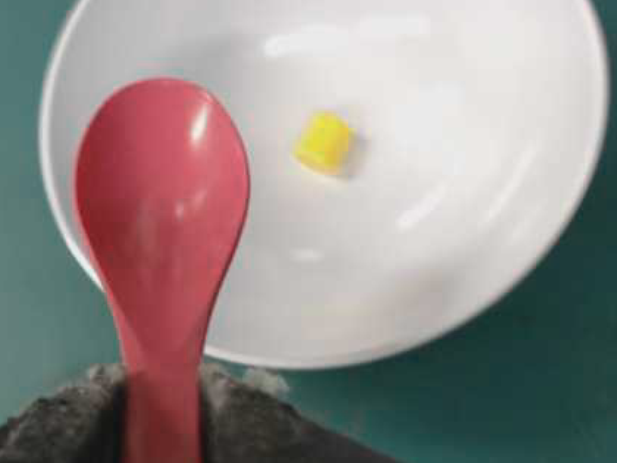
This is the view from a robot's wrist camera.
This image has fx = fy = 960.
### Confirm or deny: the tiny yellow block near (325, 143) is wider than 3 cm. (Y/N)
N.

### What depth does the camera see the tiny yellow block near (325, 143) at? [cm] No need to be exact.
About 30 cm.

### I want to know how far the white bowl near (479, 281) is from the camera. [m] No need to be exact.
About 0.25 m.

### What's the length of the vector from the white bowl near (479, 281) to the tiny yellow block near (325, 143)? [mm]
About 76 mm.

